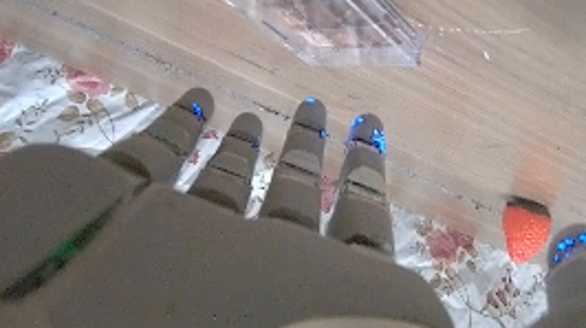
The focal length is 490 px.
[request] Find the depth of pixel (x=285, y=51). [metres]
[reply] 0.295
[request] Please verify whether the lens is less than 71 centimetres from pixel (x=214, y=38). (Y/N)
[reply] Y
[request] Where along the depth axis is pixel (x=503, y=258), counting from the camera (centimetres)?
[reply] 85.4
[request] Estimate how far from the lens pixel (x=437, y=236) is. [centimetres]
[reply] 80.8
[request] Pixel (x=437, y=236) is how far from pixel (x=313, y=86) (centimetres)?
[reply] 54.4
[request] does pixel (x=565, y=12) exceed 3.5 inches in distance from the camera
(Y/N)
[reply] Y
